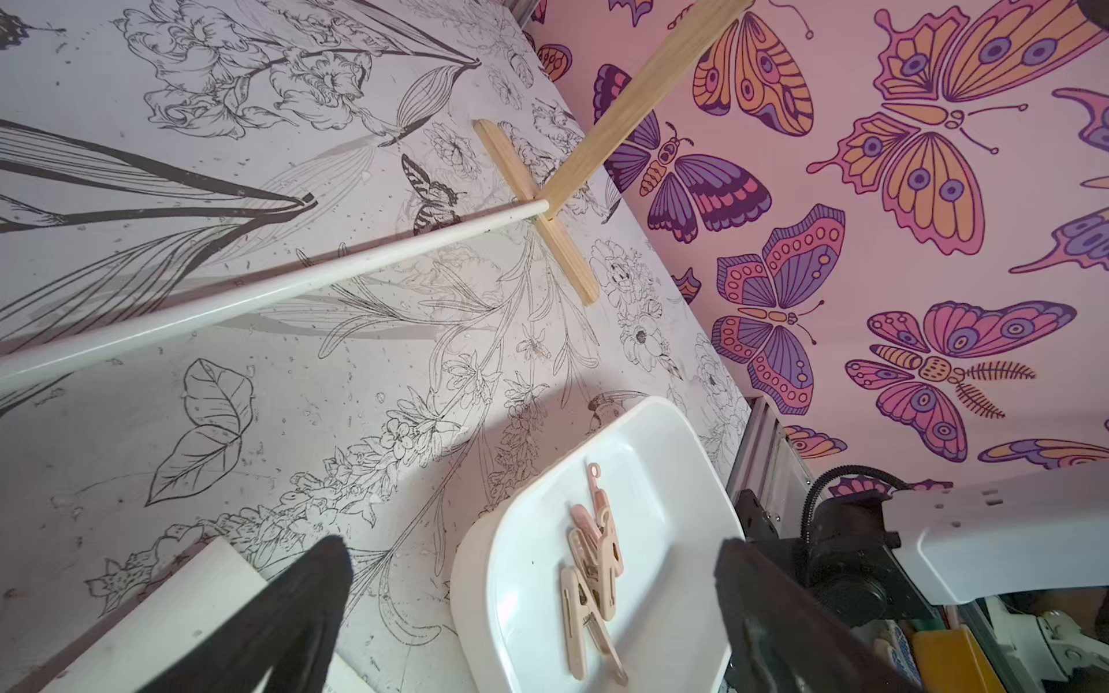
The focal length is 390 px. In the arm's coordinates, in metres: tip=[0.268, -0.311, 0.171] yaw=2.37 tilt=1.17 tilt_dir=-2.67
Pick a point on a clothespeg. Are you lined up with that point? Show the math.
Clothespeg: pixel (579, 607)
Spot straight below the gripper: (347, 588)
Gap right in the picture ≈ 0.149 m
Gap up in the picture ≈ -0.007 m
Picture right, in the arm's axes = (cos(yaw), sin(yaw)) = (cos(2.37), sin(2.37)) = (-0.717, 0.697)
Picture up, in the arm's axes = (-sin(yaw), cos(yaw)) = (-0.697, -0.717)
Move = gap right · picture right + gap up · picture up = 0.149 · (-0.717, 0.697) + (-0.007) · (-0.697, -0.717) = (-0.102, 0.109) m
New position = tip + move = (0.268, -0.311) + (-0.102, 0.109) = (0.166, -0.202) m
Length of the move = √((-0.102)² + 0.109²) = 0.149 m
Lined up (within 0.02 m)? 0.149 ≥ 0.02, so no
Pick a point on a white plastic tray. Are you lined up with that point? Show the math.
White plastic tray: pixel (672, 509)
Spot straight below the gripper: (347, 588)
Gap right in the picture ≈ 0.271 m
Gap up in the picture ≈ 0.067 m
Picture right, in the arm's axes = (cos(yaw), sin(yaw)) = (cos(2.37), sin(2.37)) = (-0.717, 0.697)
Picture up, in the arm's axes = (-sin(yaw), cos(yaw)) = (-0.697, -0.717)
Move = gap right · picture right + gap up · picture up = 0.271 · (-0.717, 0.697) + 0.067 · (-0.697, -0.717) = (-0.241, 0.141) m
New position = tip + move = (0.268, -0.311) + (-0.241, 0.141) = (0.027, -0.170) m
Length of the move = √((-0.241)² + 0.141²) = 0.279 m
Lined up (within 0.02 m)? 0.279 ≥ 0.02, so no
